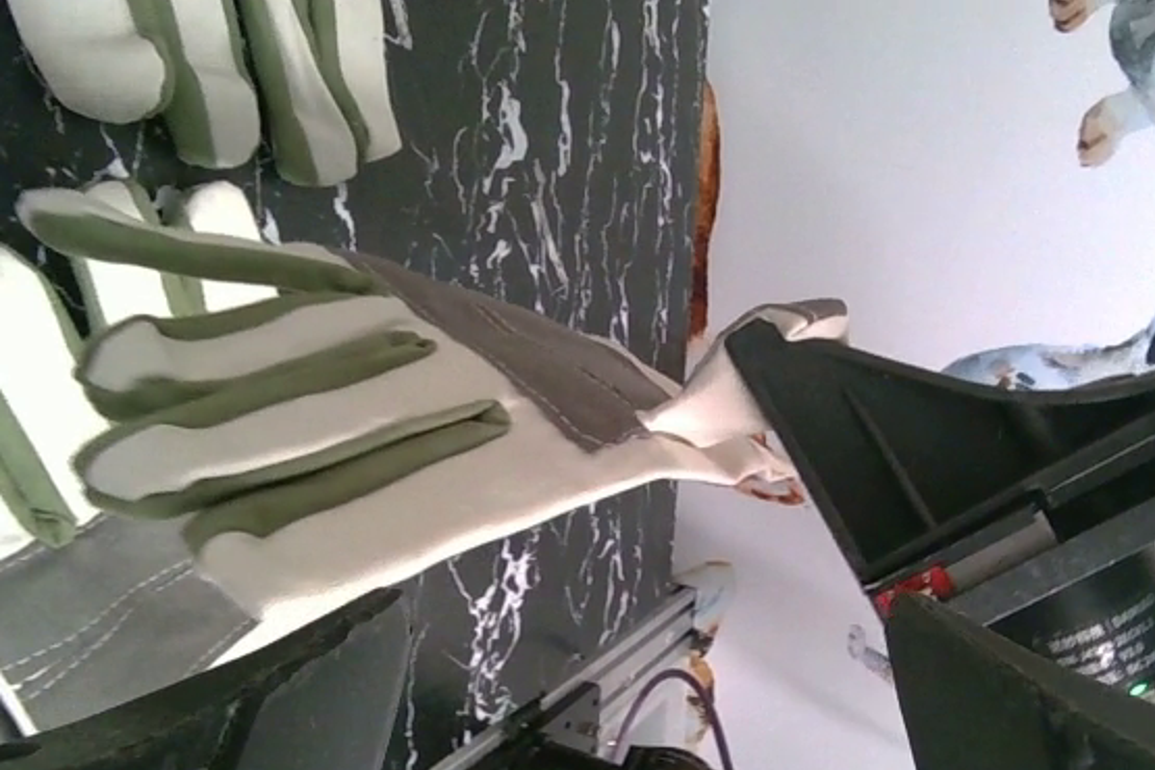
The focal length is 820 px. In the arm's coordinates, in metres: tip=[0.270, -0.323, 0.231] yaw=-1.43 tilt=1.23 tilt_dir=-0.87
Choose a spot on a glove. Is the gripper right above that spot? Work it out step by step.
Glove: at (117, 59)
Going straight down, the gripper lands at: (401, 558)
Error right in the picture ~ 0.059 m, after correcting for the viewing angle (in raw pixels, the point is left of the landing spot)
Error up in the picture ~ 0.111 m
Picture right, in the arm's axes = (cos(yaw), sin(yaw)) = (cos(-1.43), sin(-1.43)) = (0.140, -0.990)
Picture up, in the arm's axes = (-sin(yaw), cos(yaw)) = (0.990, 0.140)
Move = error right * picture right + error up * picture up = 0.059 * (0.140, -0.990) + 0.111 * (0.990, 0.140) = (0.118, -0.043) m
New position = tip + move = (0.270, -0.323) + (0.118, -0.043) = (0.388, -0.366) m
Distance to move = sqrt(0.118**2 + (-0.043)**2) = 0.126 m
Lined up (within 0.02 m)? 0.126 >= 0.02, so no
